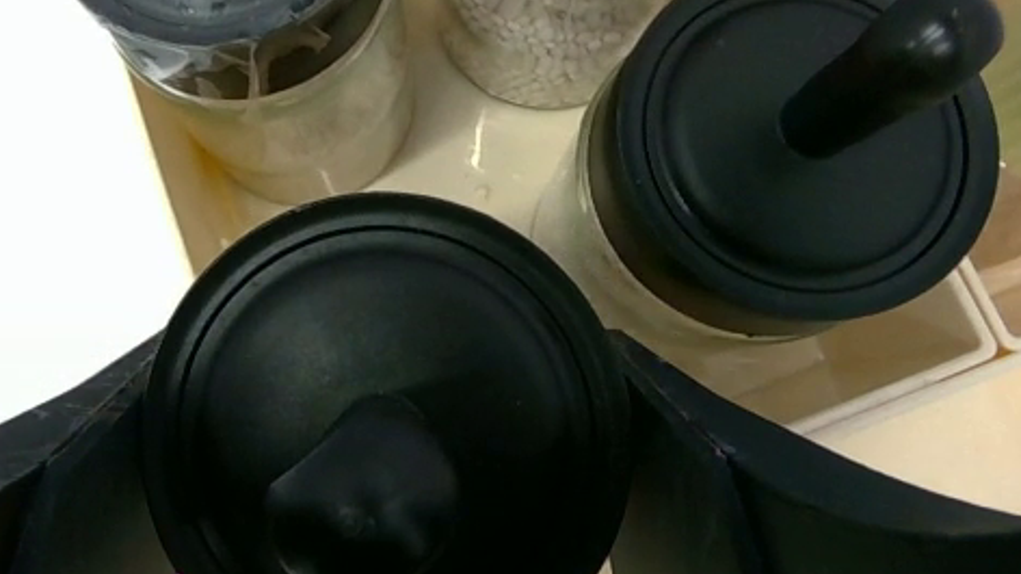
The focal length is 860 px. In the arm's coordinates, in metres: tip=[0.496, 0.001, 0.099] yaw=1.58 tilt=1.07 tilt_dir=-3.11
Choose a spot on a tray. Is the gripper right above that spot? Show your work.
Tray: at (900, 373)
Going straight down, the gripper lands at: (393, 345)
Offset right in the image ~ 0.104 m
Offset up in the image ~ -0.004 m
Image right, in the arm's axes = (cos(yaw), sin(yaw)) = (cos(1.58), sin(1.58)) = (-0.009, 1.000)
Image up, in the arm's axes = (-sin(yaw), cos(yaw)) = (-1.000, -0.009)
Move = offset right * image right + offset up * image up = 0.104 * (-0.009, 1.000) + (-0.004) * (-1.000, -0.009) = (0.003, 0.104) m
New position = tip + move = (0.496, 0.001) + (0.003, 0.104) = (0.499, 0.105) m
Length of the move = sqrt(0.003**2 + 0.104**2) = 0.104 m
Lined up (within 0.02 m)? 0.104 >= 0.02, so no
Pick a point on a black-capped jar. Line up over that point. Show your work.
Black-capped jar: at (383, 360)
Going straight down, the gripper lands at: (393, 345)
Offset right in the image ~ 0.002 m
Offset up in the image ~ -0.006 m
Image right, in the arm's axes = (cos(yaw), sin(yaw)) = (cos(1.58), sin(1.58)) = (-0.009, 1.000)
Image up, in the arm's axes = (-sin(yaw), cos(yaw)) = (-1.000, -0.009)
Move = offset right * image right + offset up * image up = 0.002 * (-0.009, 1.000) + (-0.006) * (-1.000, -0.009) = (0.006, 0.002) m
New position = tip + move = (0.496, 0.001) + (0.006, 0.002) = (0.502, 0.003) m
Length of the move = sqrt(0.006**2 + 0.002**2) = 0.006 m
Already lined up (within 0.02 m)? 0.006 < 0.02, so yes
